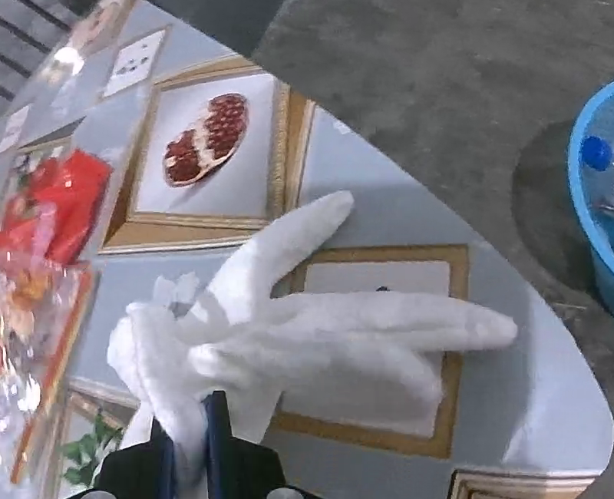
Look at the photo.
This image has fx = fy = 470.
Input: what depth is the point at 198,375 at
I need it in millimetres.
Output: 138 millimetres or so.
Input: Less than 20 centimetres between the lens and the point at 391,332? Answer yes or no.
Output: yes
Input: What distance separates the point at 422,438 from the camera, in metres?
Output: Estimated at 0.134 metres.
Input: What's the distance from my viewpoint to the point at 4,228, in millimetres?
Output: About 351 millimetres.
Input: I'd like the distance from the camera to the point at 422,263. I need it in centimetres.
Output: The point at 422,263 sits about 15.8 centimetres away.
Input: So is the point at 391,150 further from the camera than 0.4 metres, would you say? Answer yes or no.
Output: yes
